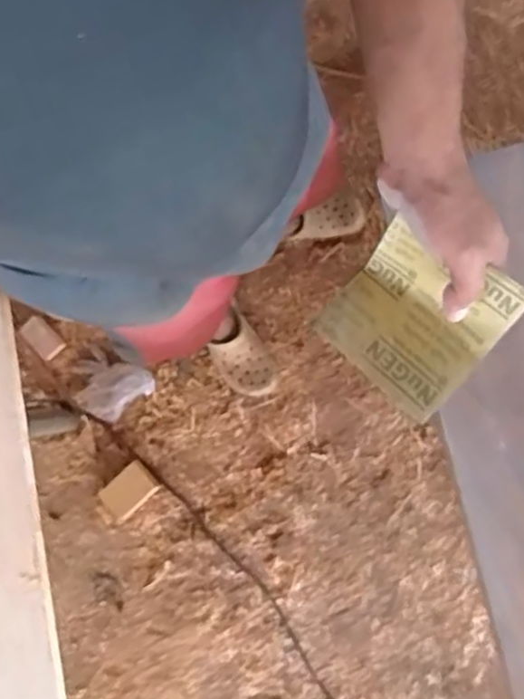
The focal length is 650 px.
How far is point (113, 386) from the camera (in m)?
1.421
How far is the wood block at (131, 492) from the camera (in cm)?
140.6
